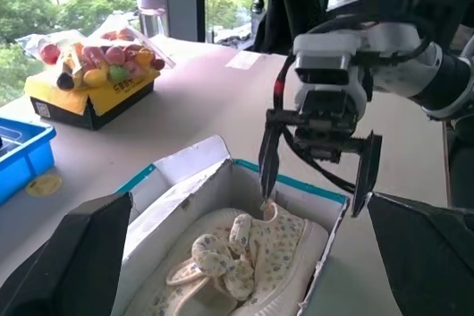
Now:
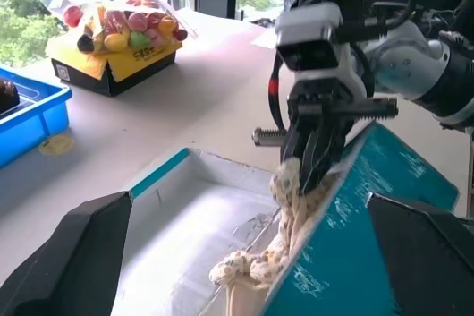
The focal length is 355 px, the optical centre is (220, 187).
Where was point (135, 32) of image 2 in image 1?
[114, 66]
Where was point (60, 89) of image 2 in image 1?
[43, 128]
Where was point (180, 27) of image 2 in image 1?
[157, 57]
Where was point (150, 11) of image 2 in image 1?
[127, 44]
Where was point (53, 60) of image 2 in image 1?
[32, 98]
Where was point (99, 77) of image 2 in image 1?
[81, 112]
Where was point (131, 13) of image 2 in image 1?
[108, 48]
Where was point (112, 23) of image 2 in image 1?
[90, 59]
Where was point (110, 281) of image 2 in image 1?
on the gripper
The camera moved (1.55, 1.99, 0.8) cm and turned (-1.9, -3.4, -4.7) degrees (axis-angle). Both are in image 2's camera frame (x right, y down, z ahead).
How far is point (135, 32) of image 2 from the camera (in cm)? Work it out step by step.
Match in image 1: (114, 66)
Lens distortion: small
Corrected for the turn = (114, 66) rotated by (1.9, 3.4, 4.7) degrees = (146, 47)
Shift in y = 47 - 32 = 15 px
Pixels from centre = 47 - 187 = -140 px
Depth = (focal length * move down - pixels from centre * move ahead) / shift = (355 * 1.99 - (-140) * 0.8) / 15 = (706.45 - (-112)) / 15 = 818.45 / 15 = 54.6 cm
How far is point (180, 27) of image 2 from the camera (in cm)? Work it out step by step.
Match in image 1: (157, 57)
Lens distortion: small
Corrected for the turn = (157, 57) rotated by (1.9, 3.4, 4.7) degrees = (189, 41)
Shift in y = 41 - 27 = 14 px
Pixels from centre = 41 - 187 = -146 px
Depth = (focal length * move down - pixels from centre * move ahead) / shift = (355 * 1.99 - (-146) * 0.8) / 14 = (706.45 - (-116.8)) / 14 = 823.25 / 14 = 58.8 cm
